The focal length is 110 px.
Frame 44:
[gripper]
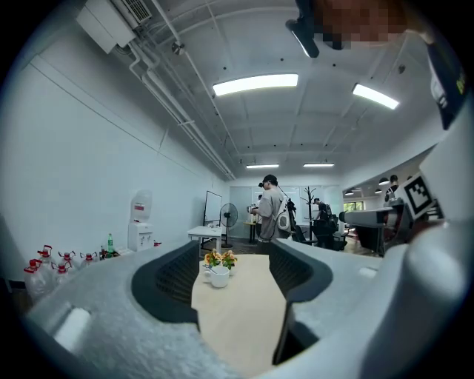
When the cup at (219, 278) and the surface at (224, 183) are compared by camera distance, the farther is the surface at (224, 183).
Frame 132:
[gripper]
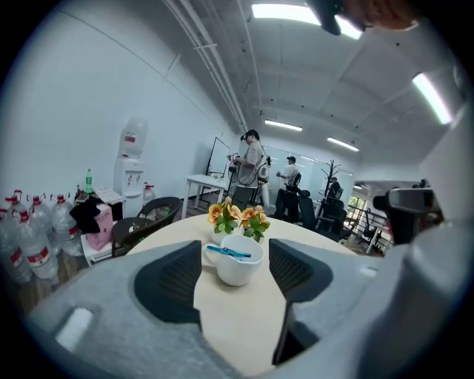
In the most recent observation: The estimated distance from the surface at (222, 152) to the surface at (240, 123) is 1.44 metres.
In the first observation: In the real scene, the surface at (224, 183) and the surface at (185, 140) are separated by 3.02 metres, point to point.
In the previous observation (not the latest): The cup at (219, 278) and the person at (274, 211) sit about 1.05 metres from each other.
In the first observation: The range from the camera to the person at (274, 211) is 1.35 metres.
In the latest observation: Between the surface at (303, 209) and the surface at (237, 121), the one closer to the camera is the surface at (303, 209).
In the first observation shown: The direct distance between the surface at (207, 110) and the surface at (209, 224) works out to 2.91 metres.
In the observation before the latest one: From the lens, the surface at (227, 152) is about 4.00 metres away.
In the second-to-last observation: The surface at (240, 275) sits 0.60 metres from the camera.
